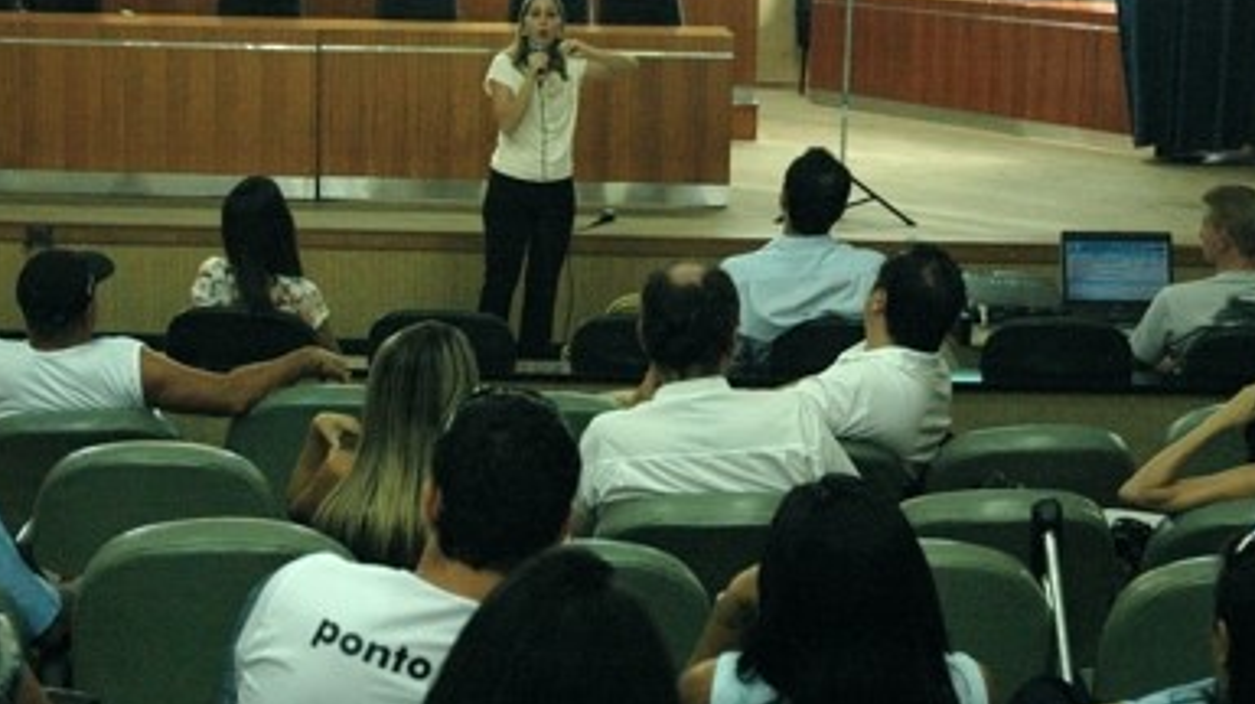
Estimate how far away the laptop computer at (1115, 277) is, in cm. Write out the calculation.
Endpoints: (1060, 277), (1173, 277)
Real span ~ 33.8 cm
Span in the image = 1173 - 1060 = 113 px
Focal length ~ 2690 px
Depth = focal length * real span / span in the image = 2690 * 33.8 / 113 = 804.6 cm
